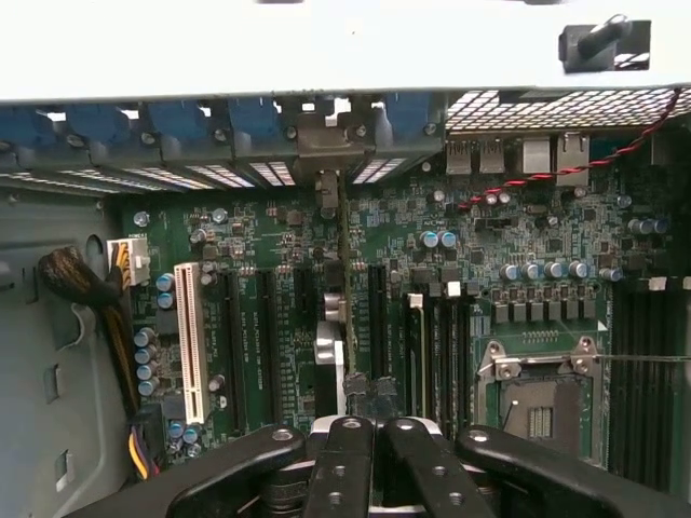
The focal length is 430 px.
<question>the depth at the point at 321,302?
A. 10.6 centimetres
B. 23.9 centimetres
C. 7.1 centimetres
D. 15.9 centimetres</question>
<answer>B</answer>
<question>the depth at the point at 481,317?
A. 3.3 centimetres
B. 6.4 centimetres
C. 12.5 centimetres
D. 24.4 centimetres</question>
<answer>D</answer>
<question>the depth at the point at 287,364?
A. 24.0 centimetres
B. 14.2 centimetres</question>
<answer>A</answer>
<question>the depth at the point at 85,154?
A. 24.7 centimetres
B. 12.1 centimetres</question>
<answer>B</answer>
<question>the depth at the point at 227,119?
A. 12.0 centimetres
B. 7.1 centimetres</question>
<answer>A</answer>
